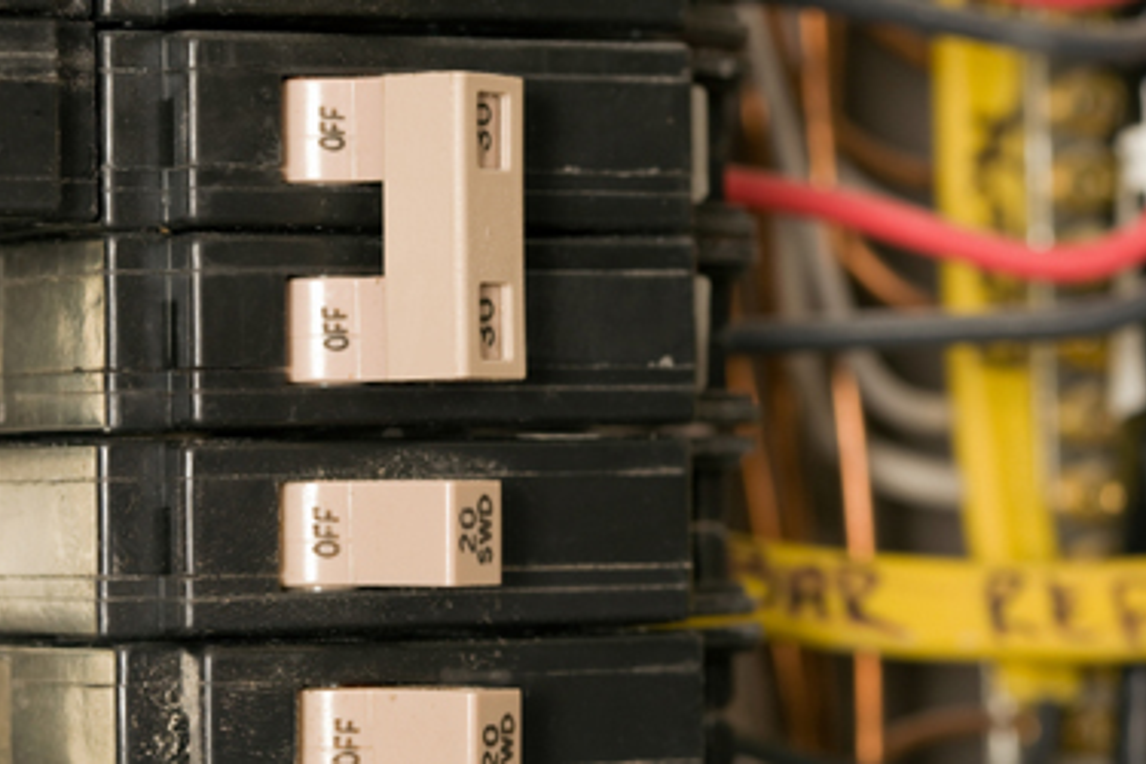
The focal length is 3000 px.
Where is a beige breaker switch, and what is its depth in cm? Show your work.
Location: (420, 221)
Edge pixels: (404, 74), (435, 380)
Size in pixels = √((435 - 404)² + (380 - 74)²) = 308 px
Physical size ≈ 3.7 cm
Depth = focal length × physical size / size in pixels = 3000 × 3.7 / 308 = 36.0 cm
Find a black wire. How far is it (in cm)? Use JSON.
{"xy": [1016, 322], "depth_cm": 44.5}
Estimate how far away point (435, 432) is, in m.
0.372
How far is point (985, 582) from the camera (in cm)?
45.5
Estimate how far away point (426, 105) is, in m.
0.359
